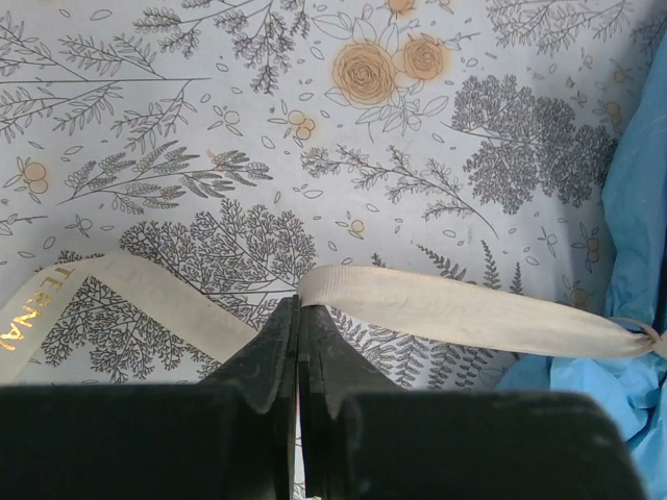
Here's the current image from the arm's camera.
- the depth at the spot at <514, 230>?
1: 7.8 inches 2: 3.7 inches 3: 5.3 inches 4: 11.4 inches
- 4
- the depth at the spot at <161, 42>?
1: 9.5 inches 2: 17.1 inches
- 1
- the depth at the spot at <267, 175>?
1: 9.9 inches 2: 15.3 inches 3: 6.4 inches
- 1
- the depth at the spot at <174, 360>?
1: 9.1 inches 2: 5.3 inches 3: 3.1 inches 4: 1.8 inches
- 1
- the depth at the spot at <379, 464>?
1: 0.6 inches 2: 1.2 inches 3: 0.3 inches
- 2
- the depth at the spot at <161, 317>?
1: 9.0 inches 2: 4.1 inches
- 1
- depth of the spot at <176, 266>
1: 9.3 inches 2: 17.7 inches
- 1
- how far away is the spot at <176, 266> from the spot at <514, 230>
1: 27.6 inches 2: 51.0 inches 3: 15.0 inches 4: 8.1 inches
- 4
